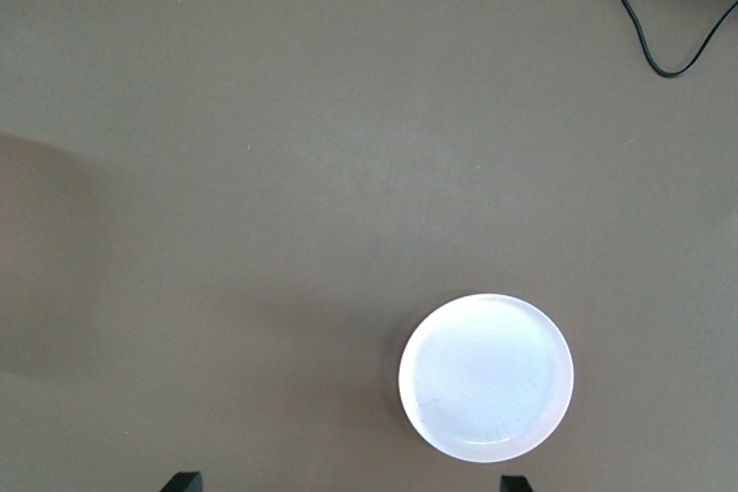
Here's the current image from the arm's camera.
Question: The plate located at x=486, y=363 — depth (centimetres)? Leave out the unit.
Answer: 55.0

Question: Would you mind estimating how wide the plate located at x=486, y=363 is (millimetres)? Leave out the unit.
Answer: 186

